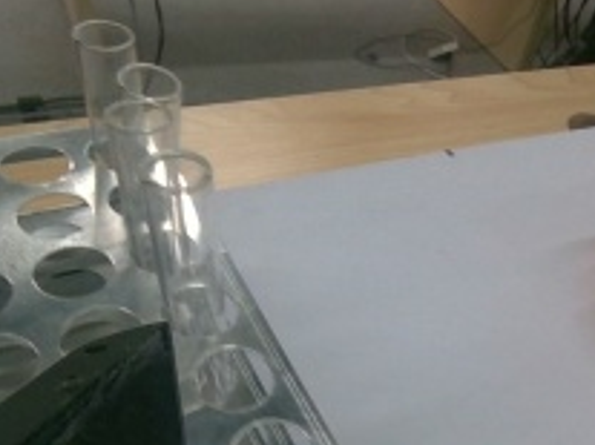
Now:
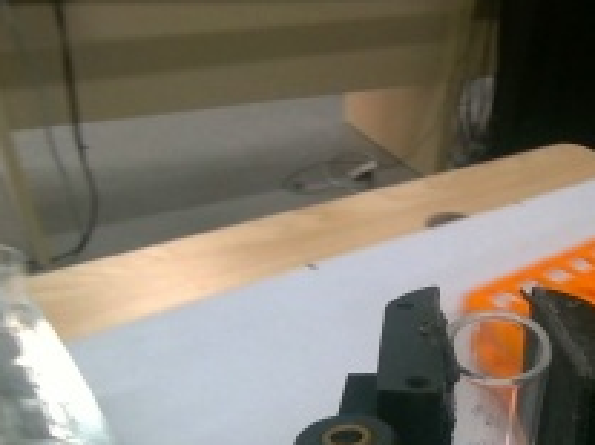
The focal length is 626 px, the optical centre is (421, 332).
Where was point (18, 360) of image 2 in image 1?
[155, 221]
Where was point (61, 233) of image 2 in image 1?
hidden
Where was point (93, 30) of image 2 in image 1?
out of view
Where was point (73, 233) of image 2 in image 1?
hidden
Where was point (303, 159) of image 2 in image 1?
[380, 28]
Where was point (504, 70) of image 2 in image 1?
out of view
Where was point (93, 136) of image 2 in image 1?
out of view
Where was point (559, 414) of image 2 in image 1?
on the gripper
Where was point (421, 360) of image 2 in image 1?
on the gripper
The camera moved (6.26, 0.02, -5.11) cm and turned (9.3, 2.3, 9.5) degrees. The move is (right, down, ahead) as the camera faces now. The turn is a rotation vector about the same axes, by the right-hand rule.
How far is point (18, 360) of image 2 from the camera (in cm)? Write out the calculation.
Same point in image 1: (155, 221)
Lens distortion: small
Without the rotation = (155, 221) rotated by (-9.3, -2.3, -9.5) degrees = (121, 370)
Disparity in x = 121 - 18 = 103 px
Pixels from centre = 121 - 421 = -300 px
Depth = (focal length · move right - pixels from centre · move ahead) / disparity = (626 · 6.26 - (-300) · (-5.11)) / 103 = (3918.76 - 1533) / 103 = 2385.76 / 103 = 23.2 cm
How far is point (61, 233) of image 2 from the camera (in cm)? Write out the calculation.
Same point in image 1: hidden, so can't triangulate
Estimated depth ≈ 157.4 cm
